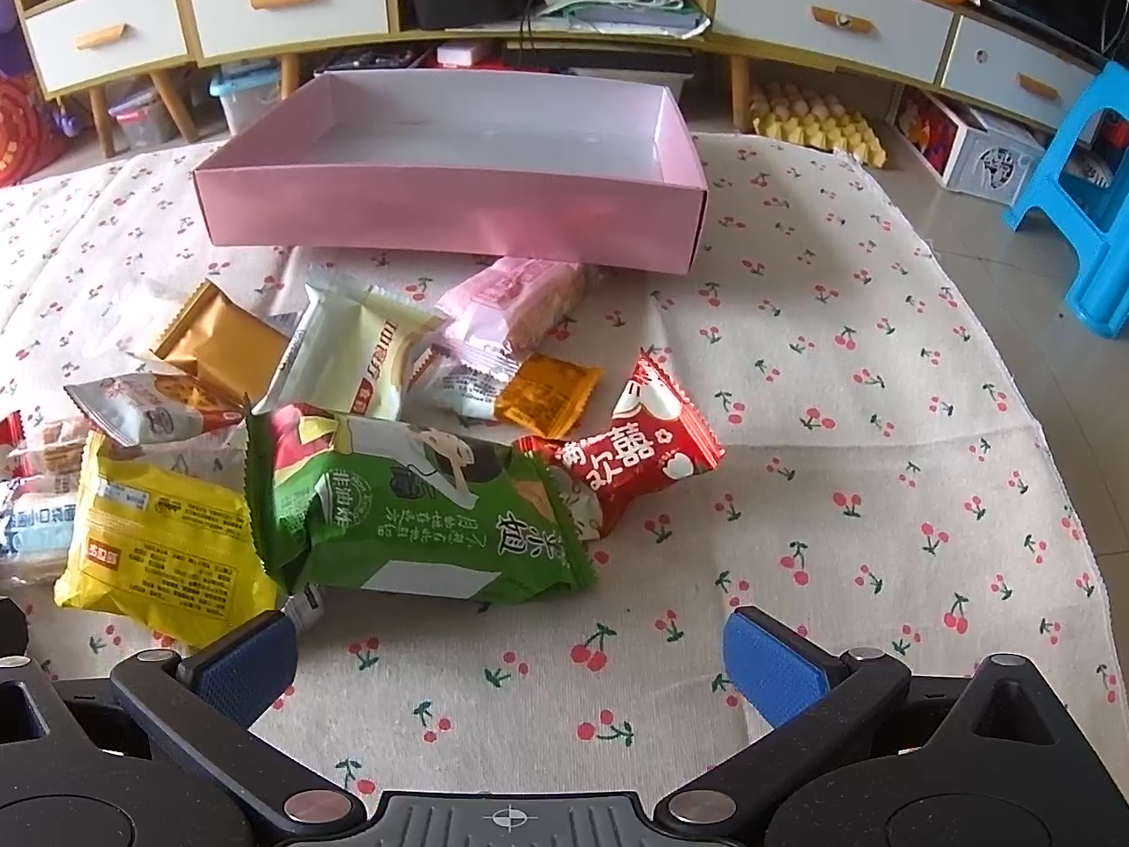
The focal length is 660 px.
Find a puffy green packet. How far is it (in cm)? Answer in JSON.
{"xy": [413, 511], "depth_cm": 17.4}
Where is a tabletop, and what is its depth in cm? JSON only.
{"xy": [861, 467], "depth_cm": 25.7}
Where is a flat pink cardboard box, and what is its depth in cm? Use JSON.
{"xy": [457, 204], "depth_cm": 28.3}
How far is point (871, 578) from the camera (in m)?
0.23
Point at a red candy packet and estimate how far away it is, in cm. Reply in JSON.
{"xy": [632, 449], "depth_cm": 22.2}
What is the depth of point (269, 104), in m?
1.09
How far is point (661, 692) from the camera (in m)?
0.20
